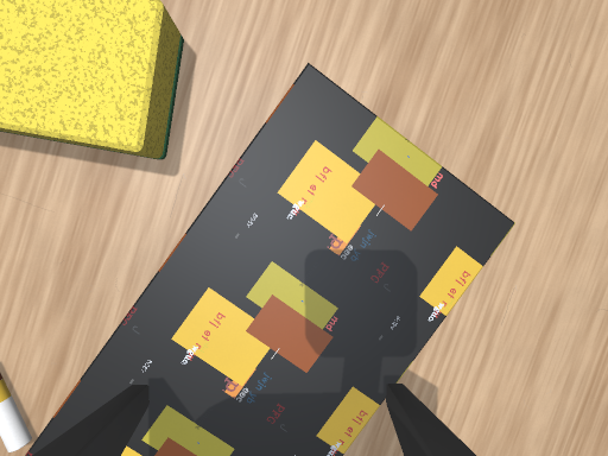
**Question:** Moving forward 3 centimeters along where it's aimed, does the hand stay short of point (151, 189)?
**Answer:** yes

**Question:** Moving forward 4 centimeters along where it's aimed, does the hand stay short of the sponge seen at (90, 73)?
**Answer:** no

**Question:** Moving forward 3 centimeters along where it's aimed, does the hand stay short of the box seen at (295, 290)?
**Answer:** no

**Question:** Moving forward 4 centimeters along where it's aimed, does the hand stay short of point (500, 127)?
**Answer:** yes

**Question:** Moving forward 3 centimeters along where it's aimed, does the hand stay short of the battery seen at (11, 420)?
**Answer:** yes

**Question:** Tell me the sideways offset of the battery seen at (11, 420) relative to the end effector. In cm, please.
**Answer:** left 13.0 centimeters

